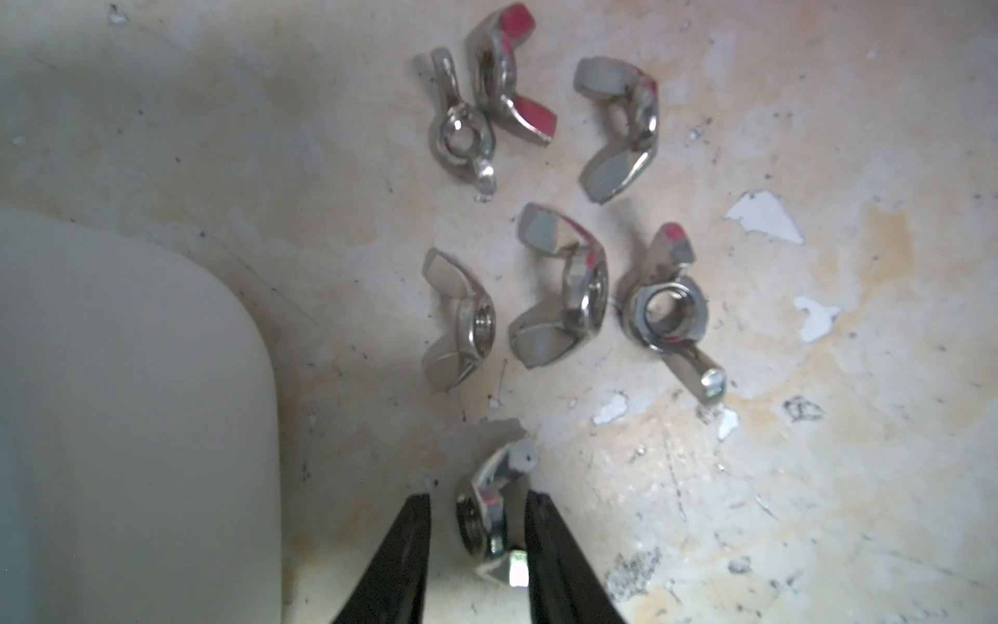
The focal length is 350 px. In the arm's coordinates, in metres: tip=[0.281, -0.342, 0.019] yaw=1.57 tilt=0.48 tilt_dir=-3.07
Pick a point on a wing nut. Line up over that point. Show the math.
Wing nut: at (494, 519)
Where the gripper would land: (487, 509)
Offset right in the picture ≈ 0.002 m
Offset up in the picture ≈ 0.002 m
Picture right, in the arm's axes = (cos(yaw), sin(yaw)) = (cos(1.57), sin(1.57)) = (0.001, 1.000)
Picture up, in the arm's axes = (-sin(yaw), cos(yaw)) = (-1.000, 0.001)
Move = offset right * picture right + offset up * picture up = 0.002 * (0.001, 1.000) + 0.002 * (-1.000, 0.001) = (-0.002, 0.002) m
Goal = tip + move = (0.281, -0.342) + (-0.002, 0.002) = (0.279, -0.340) m
Length of the move = sqrt((-0.002)^2 + 0.002^2) = 0.003 m
Lined up before moving (within 0.02 m)? 0.003 < 0.02, so yes
